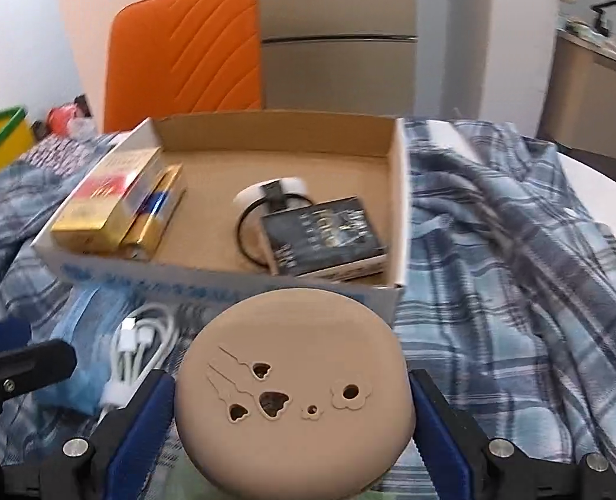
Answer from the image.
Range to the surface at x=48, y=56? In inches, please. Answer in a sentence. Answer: Relative to the camera, the surface at x=48, y=56 sits at a depth of 86.2 in.
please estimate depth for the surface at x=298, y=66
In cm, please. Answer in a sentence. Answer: From the viewpoint of this photo, the surface at x=298, y=66 is 91.4 cm away.
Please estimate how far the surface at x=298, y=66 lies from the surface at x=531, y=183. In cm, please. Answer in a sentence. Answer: Measured point to point, the surface at x=298, y=66 and the surface at x=531, y=183 are 82.0 cm apart.
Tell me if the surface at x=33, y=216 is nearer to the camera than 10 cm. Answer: No.
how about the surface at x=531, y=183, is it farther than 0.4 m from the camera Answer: No.
